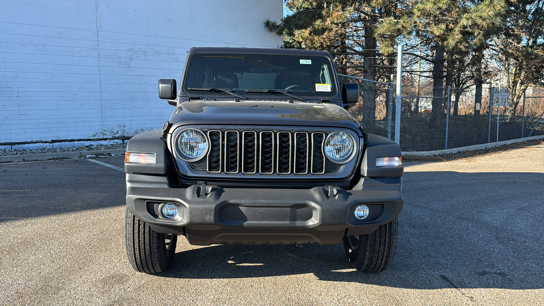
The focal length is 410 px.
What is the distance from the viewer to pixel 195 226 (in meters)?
2.78

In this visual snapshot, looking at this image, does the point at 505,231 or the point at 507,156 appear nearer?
the point at 505,231

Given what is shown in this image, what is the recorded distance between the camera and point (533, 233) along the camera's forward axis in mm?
4680

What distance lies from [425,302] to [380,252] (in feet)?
1.60

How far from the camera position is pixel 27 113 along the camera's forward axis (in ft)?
38.9

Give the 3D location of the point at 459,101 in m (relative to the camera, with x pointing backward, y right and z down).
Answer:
(-14.07, 6.37, -1.76)

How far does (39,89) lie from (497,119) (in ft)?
48.8

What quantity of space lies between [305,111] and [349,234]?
40.8 inches

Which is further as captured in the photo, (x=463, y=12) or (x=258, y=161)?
(x=463, y=12)

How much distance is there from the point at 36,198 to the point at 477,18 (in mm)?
10941

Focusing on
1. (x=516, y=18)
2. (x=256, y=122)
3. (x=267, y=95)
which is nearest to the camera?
(x=256, y=122)

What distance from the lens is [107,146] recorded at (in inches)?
511

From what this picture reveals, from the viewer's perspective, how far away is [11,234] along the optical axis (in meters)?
4.49

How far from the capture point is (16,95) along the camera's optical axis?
38.0ft

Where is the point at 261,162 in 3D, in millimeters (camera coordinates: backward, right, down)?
(-3014, -76, 71)

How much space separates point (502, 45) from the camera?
46.6 feet

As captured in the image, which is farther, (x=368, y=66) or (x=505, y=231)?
(x=368, y=66)

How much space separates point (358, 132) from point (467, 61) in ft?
43.5

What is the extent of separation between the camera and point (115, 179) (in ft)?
25.8

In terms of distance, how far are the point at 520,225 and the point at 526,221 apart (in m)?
0.25

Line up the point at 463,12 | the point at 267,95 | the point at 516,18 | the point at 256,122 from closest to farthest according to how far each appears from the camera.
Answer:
the point at 256,122, the point at 267,95, the point at 463,12, the point at 516,18

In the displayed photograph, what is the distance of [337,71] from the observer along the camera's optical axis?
16.6 meters

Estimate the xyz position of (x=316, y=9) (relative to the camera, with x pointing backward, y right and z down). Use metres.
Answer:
(-14.32, 1.52, -4.96)
